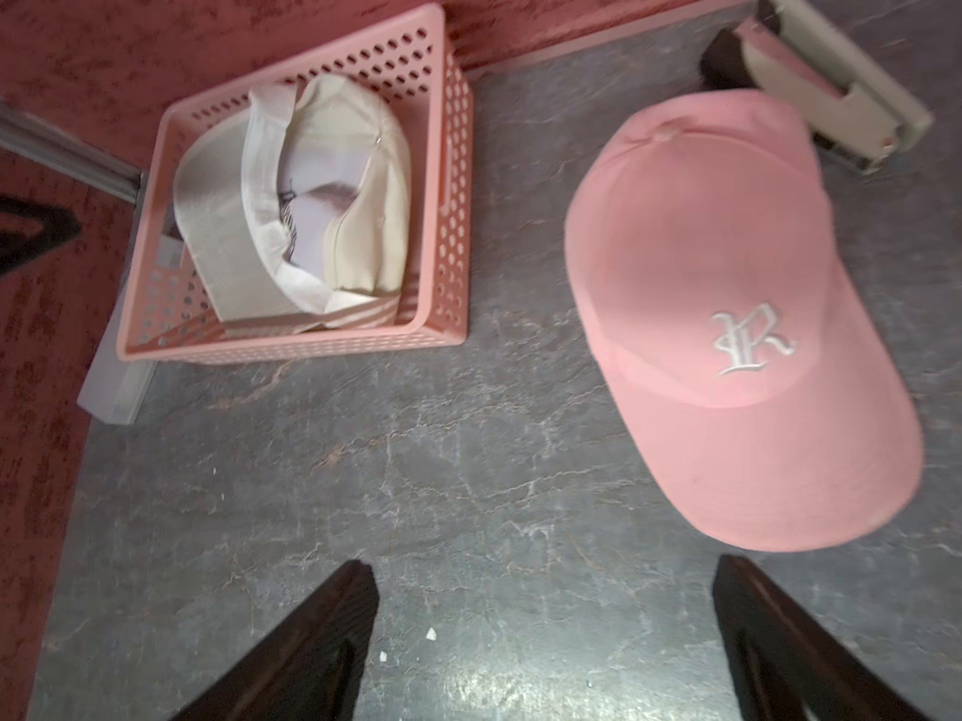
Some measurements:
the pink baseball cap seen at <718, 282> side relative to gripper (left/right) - Right
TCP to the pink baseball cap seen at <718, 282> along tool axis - 138 mm
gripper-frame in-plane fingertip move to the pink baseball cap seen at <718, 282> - 90 mm right, then 26 mm up
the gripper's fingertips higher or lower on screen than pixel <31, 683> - Higher
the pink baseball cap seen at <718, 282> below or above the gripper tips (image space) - Above
